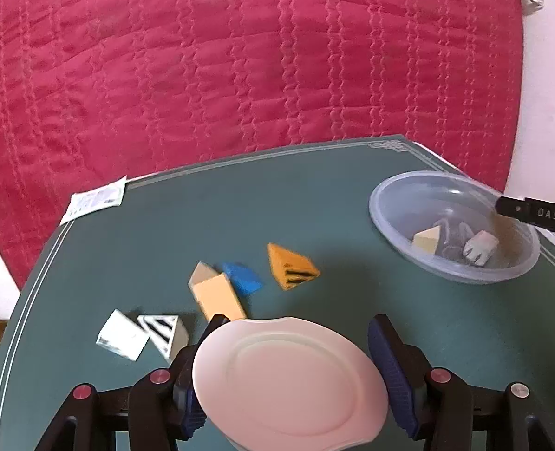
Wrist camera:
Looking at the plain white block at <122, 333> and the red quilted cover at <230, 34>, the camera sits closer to the plain white block.
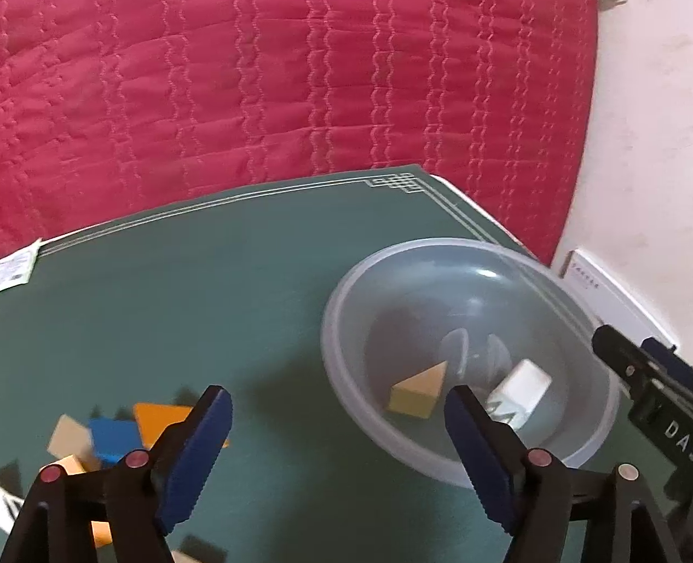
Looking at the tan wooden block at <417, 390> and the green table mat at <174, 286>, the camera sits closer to the tan wooden block.
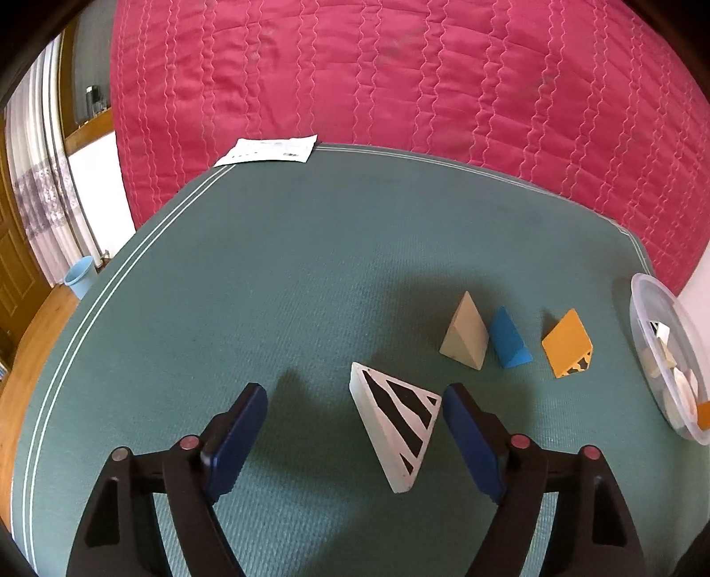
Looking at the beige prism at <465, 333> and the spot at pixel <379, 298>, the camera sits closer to the beige prism at <465, 333>.
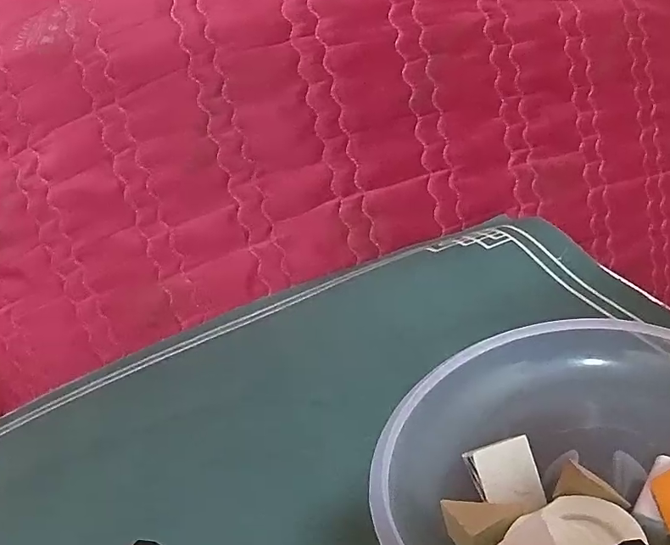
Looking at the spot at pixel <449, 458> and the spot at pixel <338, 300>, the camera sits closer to the spot at pixel <449, 458>.
